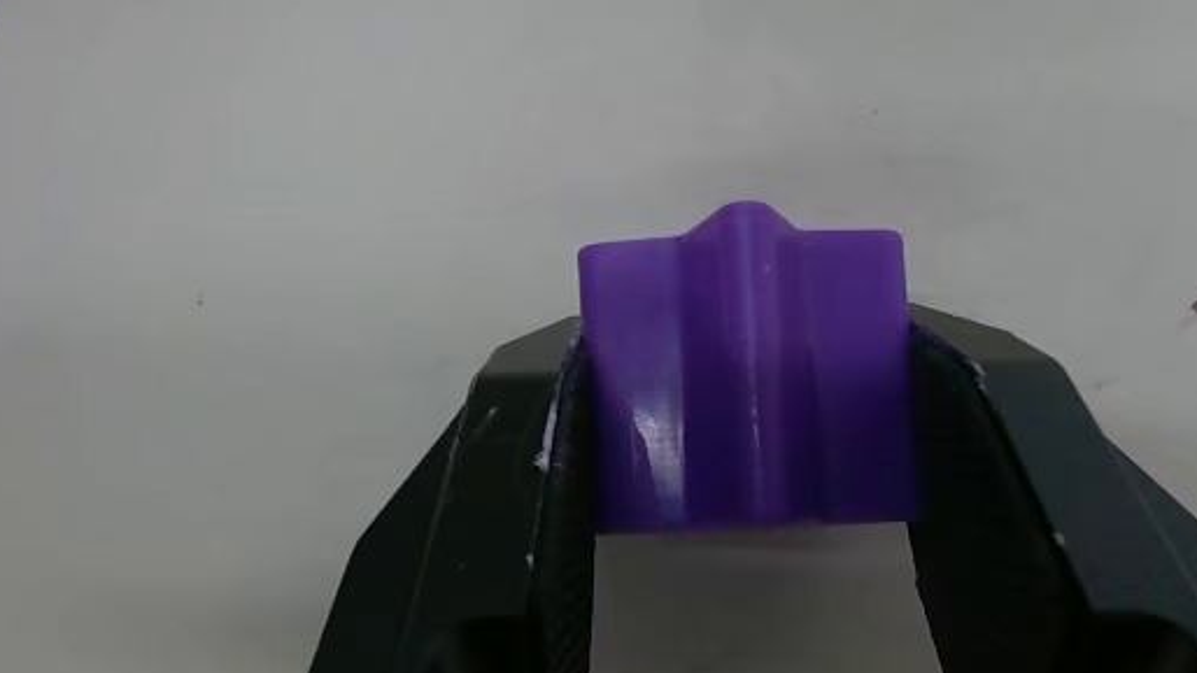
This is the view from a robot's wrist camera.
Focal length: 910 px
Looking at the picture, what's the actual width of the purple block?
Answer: Around 29mm across.
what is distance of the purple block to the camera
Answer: About 82mm from the camera.
